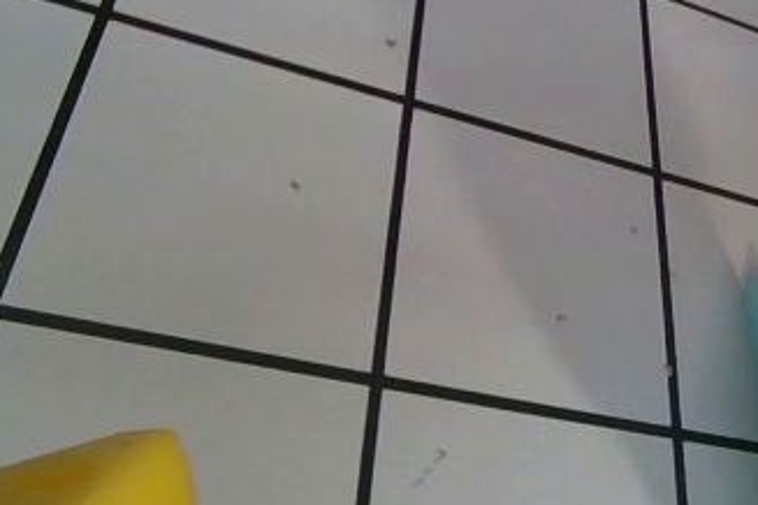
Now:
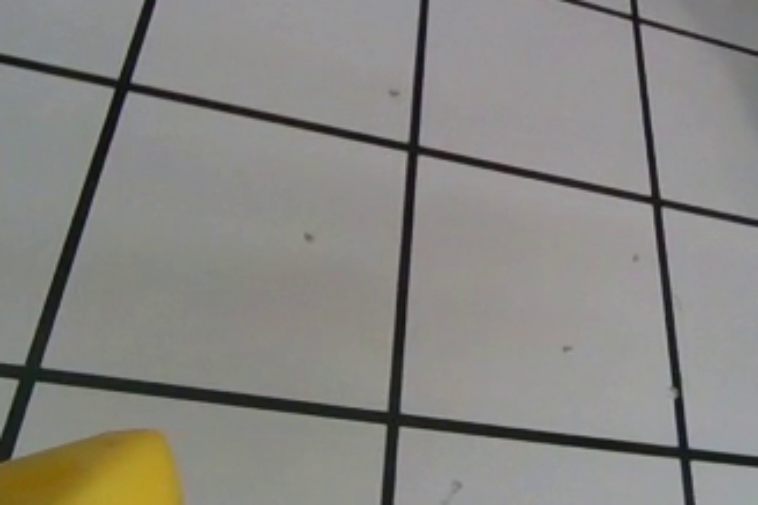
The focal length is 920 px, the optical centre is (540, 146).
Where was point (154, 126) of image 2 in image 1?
[135, 58]
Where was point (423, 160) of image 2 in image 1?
[418, 115]
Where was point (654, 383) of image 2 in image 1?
[649, 359]
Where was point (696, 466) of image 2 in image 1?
[689, 448]
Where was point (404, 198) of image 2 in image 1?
[397, 152]
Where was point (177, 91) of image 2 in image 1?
[161, 23]
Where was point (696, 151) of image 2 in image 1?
[699, 126]
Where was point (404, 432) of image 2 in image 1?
[387, 394]
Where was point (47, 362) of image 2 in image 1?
[7, 299]
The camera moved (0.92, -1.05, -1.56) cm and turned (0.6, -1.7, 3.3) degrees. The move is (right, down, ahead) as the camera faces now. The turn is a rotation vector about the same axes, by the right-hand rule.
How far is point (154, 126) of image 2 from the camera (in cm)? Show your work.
Same point in image 1: (135, 58)
Lens distortion: small
With the camera's turn undone = (135, 58) rotated by (-0.6, 1.7, -3.3) degrees = (163, 91)
Parallax in y = 91 - 126 = -35 px
Pixels from centre = 91 - 146 = -55 px
Depth = (focal length * move down - pixels from centre * move ahead) / parallax = (920 * (-1.05) - (-55) * (-1.56)) / (-35) = (-966 - 85.8) / (-35) = -1051.8 / (-35) = 30.1 cm
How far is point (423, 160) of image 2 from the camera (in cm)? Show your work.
Same point in image 1: (418, 115)
Lens distortion: small
With the camera's turn undone = (418, 115) rotated by (-0.6, 1.7, -3.3) degrees = (444, 131)
Parallax in y = 131 - 160 = -29 px
Pixels from centre = 131 - 146 = -15 px
Depth = (focal length * move down - pixels from centre * move ahead) / parallax = (920 * (-1.05) - (-15) * (-1.56)) / (-29) = (-966 - 23.4) / (-29) = -989.4 / (-29) = 34.1 cm
